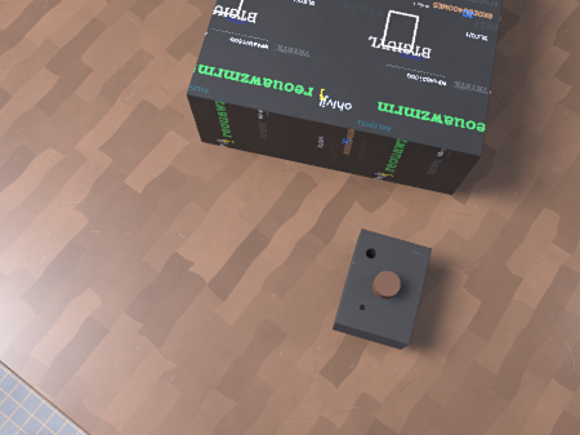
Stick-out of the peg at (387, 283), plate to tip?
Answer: Around 1 centimeter.
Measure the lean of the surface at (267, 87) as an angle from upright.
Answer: Around 90°.
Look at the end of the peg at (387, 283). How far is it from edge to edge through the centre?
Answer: Around 2 centimeters.
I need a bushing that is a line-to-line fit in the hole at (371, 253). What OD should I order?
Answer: Around 1 centimeter.
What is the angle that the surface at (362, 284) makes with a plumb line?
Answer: Around 90°.
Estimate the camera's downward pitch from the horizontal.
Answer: Around 69°.
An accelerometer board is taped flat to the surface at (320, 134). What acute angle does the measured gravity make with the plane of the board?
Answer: Around 0°.
